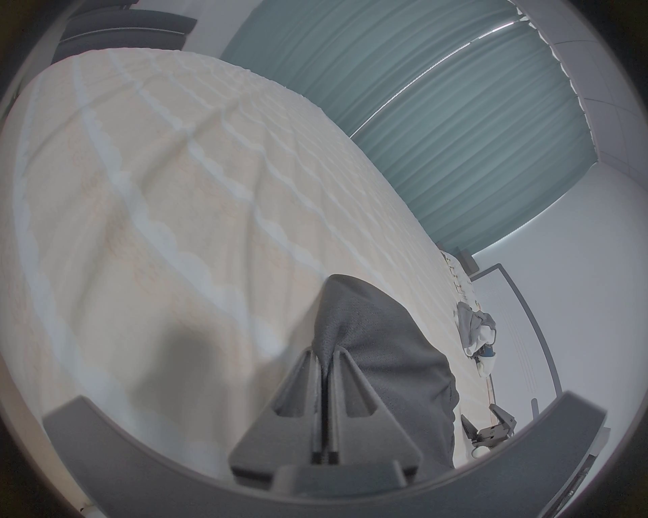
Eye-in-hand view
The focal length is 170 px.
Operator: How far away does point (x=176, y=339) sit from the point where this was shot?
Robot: 6 cm.
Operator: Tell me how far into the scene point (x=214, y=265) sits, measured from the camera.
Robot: 10 cm.
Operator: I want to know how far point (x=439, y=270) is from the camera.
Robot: 76 cm.
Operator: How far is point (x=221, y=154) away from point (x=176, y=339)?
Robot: 16 cm.
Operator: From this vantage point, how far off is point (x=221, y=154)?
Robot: 14 cm.
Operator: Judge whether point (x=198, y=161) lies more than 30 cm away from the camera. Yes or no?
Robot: No.
